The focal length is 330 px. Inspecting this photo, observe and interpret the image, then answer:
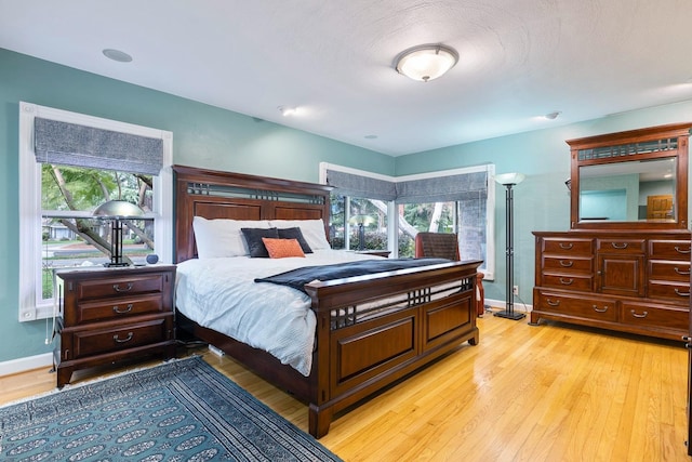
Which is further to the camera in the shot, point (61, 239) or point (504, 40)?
point (61, 239)

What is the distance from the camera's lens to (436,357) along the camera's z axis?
103 inches

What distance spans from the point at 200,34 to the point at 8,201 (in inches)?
77.5

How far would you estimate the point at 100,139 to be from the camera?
9.41ft

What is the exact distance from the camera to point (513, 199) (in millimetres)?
4566

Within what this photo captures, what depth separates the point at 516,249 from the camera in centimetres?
457

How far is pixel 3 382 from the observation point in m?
2.41

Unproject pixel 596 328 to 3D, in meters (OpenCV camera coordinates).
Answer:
(2.79, 1.08, 3.70)

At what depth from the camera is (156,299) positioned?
268 cm

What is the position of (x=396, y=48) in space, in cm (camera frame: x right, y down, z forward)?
(37, -136, 247)

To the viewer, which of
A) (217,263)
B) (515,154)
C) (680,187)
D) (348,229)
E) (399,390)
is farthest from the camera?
(348,229)

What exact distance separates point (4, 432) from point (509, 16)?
12.4 ft

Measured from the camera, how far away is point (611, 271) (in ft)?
11.4

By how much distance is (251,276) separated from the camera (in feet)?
7.47

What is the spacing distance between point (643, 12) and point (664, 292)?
256cm

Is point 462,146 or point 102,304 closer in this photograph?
point 102,304

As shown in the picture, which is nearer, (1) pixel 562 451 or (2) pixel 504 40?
(1) pixel 562 451

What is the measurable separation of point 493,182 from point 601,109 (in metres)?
1.44

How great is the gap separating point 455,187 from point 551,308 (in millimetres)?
2123

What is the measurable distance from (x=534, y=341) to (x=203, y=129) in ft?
13.4

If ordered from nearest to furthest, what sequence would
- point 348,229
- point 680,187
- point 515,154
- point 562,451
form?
1. point 562,451
2. point 680,187
3. point 515,154
4. point 348,229

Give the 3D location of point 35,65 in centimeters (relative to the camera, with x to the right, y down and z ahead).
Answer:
(-248, -132, 265)

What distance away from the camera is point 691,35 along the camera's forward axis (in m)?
2.26
